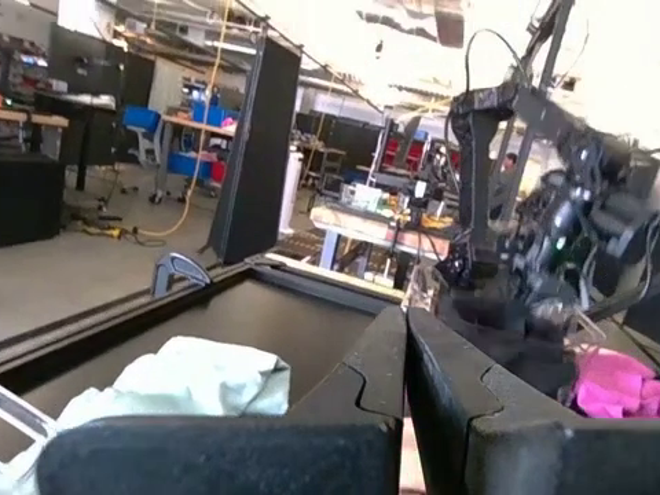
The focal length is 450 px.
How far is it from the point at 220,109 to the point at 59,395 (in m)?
5.139

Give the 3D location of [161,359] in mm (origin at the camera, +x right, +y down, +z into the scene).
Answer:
(-165, 111, 454)

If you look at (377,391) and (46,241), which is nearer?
(377,391)

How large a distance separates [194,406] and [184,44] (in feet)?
18.158

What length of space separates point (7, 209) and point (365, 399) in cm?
417.9

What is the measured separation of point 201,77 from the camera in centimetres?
523.2

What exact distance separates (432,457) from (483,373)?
2.1 centimetres

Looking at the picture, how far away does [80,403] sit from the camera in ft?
1.182

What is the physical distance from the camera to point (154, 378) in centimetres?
42.0

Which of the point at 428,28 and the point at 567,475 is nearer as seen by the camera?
the point at 567,475

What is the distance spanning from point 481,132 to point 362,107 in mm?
4665

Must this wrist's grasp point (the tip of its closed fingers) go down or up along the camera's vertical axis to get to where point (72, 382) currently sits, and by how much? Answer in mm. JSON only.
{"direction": "down", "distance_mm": 106}

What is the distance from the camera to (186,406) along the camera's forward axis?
15.65 inches

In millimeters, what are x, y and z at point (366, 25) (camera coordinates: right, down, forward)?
(416, -2473, 4947)

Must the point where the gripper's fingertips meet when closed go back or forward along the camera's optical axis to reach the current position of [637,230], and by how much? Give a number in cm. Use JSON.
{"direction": "forward", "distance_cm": 37.8}

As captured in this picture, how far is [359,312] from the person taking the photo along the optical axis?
30.37 inches

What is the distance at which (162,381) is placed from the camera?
41.9 centimetres

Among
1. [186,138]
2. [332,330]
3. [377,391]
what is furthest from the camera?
[186,138]

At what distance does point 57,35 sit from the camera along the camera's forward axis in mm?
4333

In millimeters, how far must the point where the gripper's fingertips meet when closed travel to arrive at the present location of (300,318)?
600

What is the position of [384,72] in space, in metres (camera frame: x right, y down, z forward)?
(0.625, -1.981, 5.011)

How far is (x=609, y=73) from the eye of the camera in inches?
173.32

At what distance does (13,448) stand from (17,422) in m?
0.142

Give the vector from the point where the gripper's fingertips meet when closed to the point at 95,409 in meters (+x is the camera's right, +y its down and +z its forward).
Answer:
(-0.201, 0.106, 0.252)

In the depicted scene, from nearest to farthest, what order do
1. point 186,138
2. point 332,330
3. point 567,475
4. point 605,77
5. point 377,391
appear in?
point 567,475 < point 377,391 < point 332,330 < point 605,77 < point 186,138

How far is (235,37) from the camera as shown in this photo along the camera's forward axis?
5.121 meters

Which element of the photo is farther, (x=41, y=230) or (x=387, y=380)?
(x=41, y=230)
